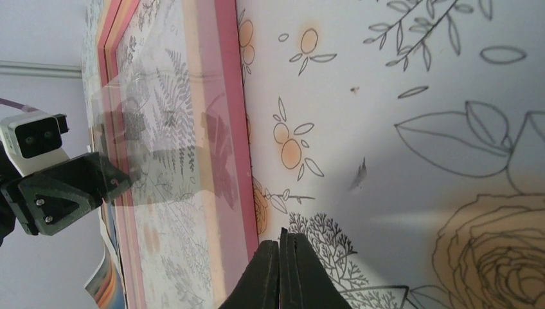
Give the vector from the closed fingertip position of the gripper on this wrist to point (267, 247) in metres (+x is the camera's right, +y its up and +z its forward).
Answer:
(-0.004, 0.007, -0.013)

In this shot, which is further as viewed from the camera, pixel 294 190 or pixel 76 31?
pixel 76 31

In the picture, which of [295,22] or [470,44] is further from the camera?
[295,22]

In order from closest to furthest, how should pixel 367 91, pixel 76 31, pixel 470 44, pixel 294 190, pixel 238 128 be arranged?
pixel 470 44, pixel 367 91, pixel 294 190, pixel 238 128, pixel 76 31

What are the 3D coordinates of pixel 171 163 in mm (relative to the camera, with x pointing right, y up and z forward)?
(-85, -5, 229)

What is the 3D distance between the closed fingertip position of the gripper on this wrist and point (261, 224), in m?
0.038

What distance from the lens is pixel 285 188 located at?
0.380ft

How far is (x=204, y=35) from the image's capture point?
127 mm

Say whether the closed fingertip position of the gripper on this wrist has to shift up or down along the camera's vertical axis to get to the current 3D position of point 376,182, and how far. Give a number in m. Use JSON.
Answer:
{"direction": "up", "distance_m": 0.026}

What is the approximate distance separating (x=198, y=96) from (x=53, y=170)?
0.283 m

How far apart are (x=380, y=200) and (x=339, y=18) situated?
0.057m

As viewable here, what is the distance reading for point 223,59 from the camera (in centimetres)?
12.9

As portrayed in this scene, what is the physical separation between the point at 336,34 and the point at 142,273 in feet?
1.358

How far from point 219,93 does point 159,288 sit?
11.22 inches

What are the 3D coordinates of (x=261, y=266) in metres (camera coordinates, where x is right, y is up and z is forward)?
(-0.003, -0.028, 0.070)

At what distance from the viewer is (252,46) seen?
0.124 meters

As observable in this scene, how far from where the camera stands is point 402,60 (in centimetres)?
7.2

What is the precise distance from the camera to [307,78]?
0.099m

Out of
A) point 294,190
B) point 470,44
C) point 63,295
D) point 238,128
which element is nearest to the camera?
point 470,44

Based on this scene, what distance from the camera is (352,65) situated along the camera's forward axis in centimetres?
8.4

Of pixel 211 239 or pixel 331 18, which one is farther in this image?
pixel 211 239

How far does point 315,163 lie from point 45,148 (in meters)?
0.349

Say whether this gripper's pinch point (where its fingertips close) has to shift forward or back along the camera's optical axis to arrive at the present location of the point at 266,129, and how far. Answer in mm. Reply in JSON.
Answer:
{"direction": "forward", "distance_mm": 27}

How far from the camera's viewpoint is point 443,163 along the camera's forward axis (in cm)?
6.7

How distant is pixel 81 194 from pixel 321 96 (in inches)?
11.44

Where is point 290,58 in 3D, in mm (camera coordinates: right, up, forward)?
(6, 38, 106)

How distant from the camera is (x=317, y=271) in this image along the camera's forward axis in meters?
0.066
